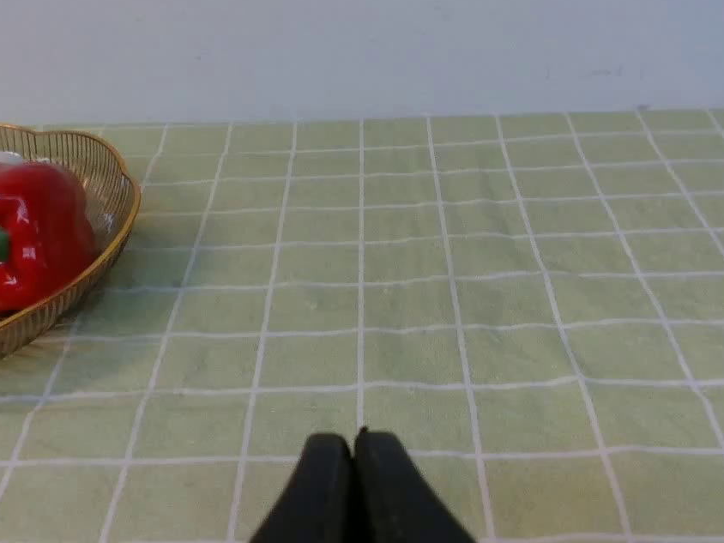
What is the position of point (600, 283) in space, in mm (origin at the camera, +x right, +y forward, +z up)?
(124, 411, -6)

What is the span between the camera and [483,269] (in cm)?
42.7

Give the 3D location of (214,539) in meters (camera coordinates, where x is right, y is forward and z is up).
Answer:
(-0.056, 0.294, -0.103)

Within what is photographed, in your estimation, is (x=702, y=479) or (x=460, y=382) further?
(x=460, y=382)

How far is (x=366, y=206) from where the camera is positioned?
489mm

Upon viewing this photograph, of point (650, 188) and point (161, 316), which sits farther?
point (650, 188)

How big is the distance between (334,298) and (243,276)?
0.189 ft

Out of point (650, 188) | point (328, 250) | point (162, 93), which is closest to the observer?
point (328, 250)

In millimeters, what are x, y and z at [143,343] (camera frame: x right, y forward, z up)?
(-111, 392, -37)

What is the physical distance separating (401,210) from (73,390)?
0.726 feet

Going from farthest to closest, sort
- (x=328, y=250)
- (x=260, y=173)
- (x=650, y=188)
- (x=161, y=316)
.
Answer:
1. (x=260, y=173)
2. (x=650, y=188)
3. (x=328, y=250)
4. (x=161, y=316)

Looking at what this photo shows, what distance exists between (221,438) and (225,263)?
0.444ft

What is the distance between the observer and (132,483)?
0.318 m

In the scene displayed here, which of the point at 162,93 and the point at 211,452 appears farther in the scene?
the point at 162,93

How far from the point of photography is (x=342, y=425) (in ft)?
1.112

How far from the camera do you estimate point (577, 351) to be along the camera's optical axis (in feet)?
1.214

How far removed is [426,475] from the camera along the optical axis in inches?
12.35

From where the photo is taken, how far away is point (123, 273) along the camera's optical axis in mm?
444

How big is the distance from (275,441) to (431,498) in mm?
248

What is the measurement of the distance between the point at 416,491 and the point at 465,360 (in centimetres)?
27.7

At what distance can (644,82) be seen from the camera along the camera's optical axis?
1.860ft

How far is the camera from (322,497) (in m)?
0.093

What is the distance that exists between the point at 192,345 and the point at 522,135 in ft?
0.954
